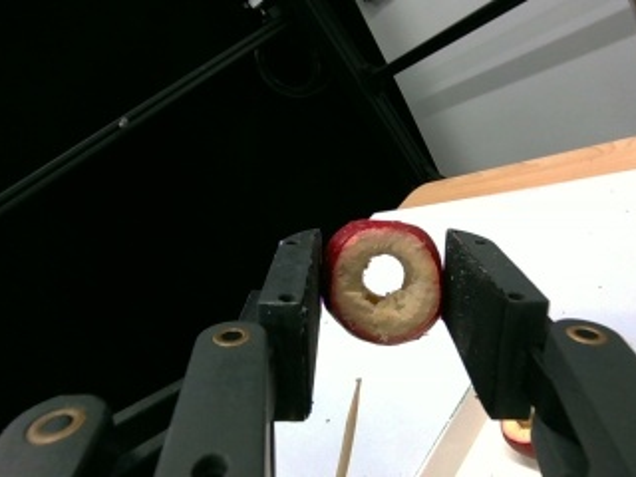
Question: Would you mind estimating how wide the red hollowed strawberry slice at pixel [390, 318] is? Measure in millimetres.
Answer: Roughly 22 mm.

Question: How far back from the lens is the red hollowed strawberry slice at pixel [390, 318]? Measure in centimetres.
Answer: About 8.2 cm.

